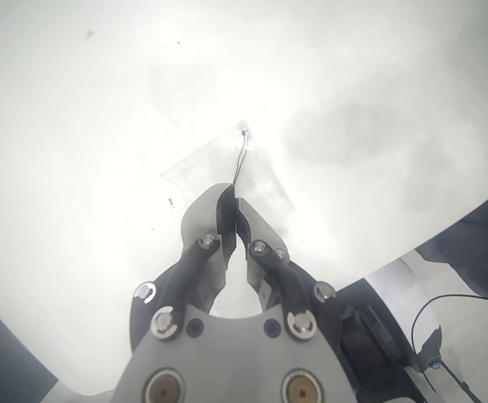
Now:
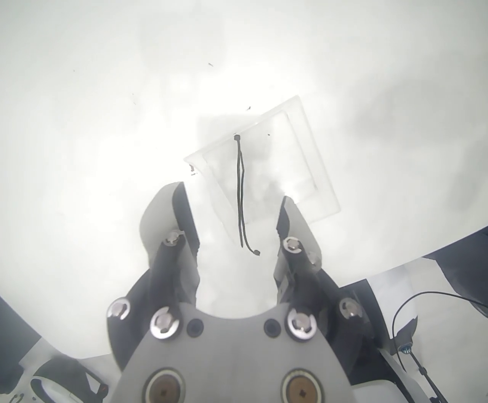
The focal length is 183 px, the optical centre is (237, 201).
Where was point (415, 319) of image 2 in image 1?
[439, 329]
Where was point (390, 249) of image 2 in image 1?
[360, 255]
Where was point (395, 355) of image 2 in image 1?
[423, 372]
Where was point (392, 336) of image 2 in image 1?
[416, 350]
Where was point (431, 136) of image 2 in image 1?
[369, 149]
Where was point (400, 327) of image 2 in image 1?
[423, 340]
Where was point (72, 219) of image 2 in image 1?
[77, 256]
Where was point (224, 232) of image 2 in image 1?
hidden
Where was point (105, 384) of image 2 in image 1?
out of view
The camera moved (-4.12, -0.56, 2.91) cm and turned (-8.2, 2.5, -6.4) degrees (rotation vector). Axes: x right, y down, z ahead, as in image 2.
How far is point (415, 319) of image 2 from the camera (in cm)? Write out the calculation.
In image 1: (439, 329)
Lens distortion: too large to triangulate
Depth by eye ≈ 64.4 cm
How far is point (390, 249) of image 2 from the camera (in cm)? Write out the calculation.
In image 1: (360, 255)
Lens distortion: too large to triangulate
Depth by eye ≈ 19.4 cm
